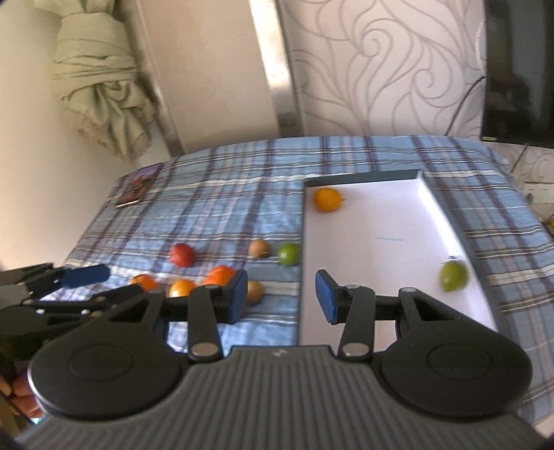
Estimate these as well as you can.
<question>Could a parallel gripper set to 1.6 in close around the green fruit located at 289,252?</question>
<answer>Yep</answer>
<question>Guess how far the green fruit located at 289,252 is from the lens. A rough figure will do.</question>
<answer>Around 11 in</answer>
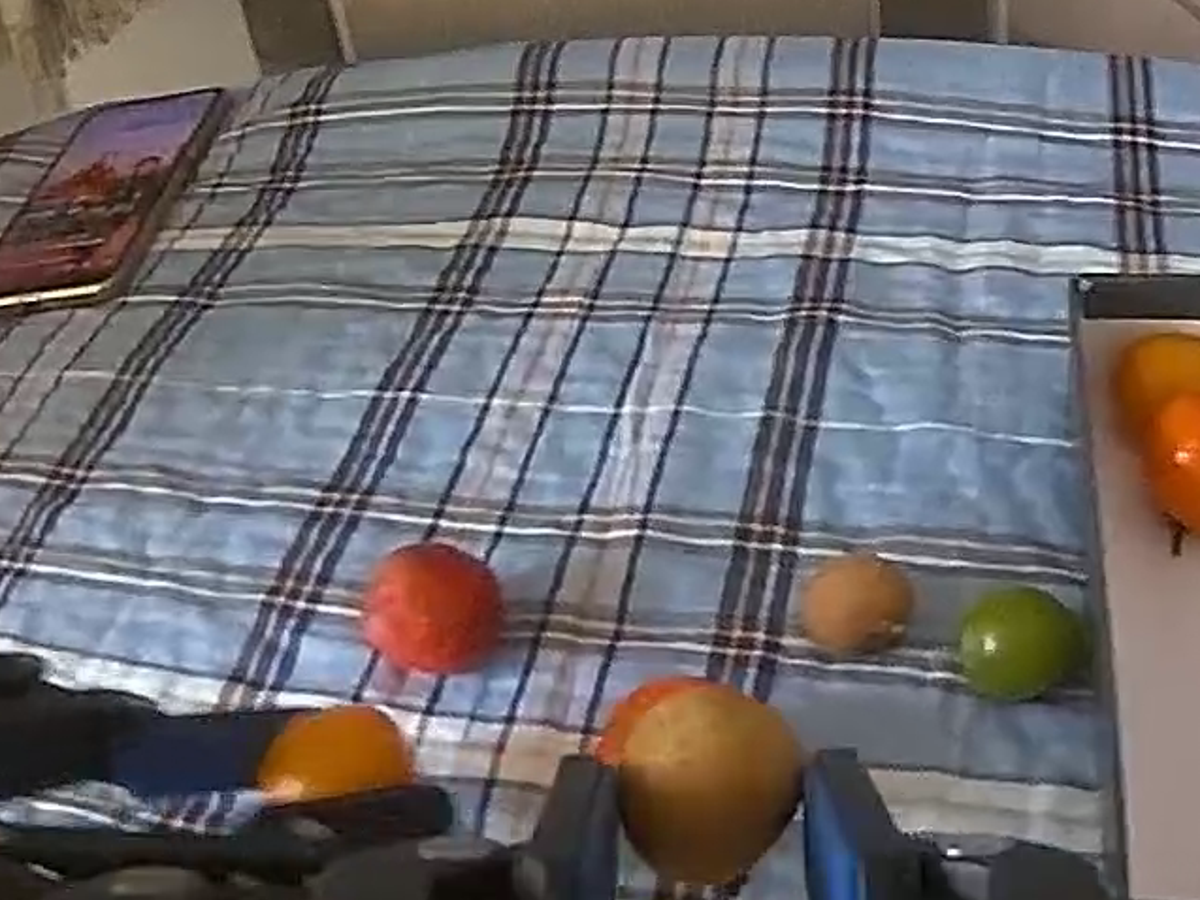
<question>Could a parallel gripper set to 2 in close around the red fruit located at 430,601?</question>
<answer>Yep</answer>
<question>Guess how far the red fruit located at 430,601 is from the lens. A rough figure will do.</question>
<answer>Around 13 in</answer>
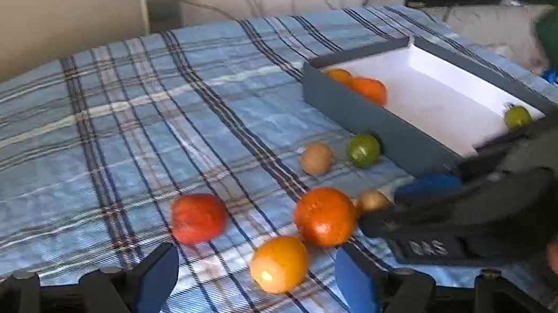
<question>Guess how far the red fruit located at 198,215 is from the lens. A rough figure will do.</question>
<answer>Around 9 in</answer>
